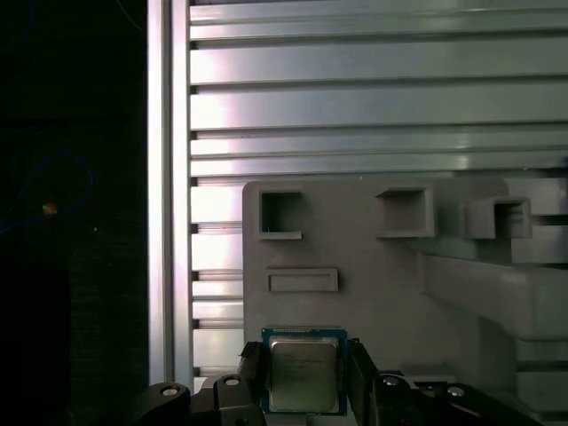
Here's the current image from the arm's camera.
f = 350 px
Query: So how far away from us is the spot at pixel (183, 372) in this picture? Measure in mm.
Result: Approx. 293 mm.
Query: Tell me whether the spot at pixel (414, 18) is closer to the camera than the spot at pixel (29, 152). (Y/N)
Result: Y.
Query: Give the depth of the spot at pixel (349, 274) relative to the camera. Measure in mm.
Result: Approx. 283 mm.
Query: From this vantage point, how far off is the spot at pixel (292, 35)? Measure in mm.
Result: Approx. 302 mm.
